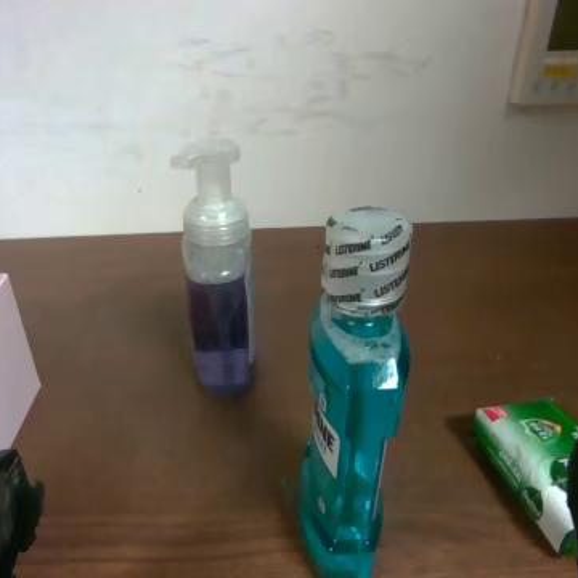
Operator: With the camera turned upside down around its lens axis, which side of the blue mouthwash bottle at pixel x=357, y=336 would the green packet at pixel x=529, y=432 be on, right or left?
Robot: left
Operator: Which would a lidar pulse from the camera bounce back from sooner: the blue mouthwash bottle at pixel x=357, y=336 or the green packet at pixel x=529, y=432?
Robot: the blue mouthwash bottle
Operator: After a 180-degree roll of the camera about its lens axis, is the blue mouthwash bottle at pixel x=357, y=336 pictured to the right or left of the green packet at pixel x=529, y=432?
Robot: right
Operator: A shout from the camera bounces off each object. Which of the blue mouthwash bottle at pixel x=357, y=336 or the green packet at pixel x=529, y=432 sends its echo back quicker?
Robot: the blue mouthwash bottle
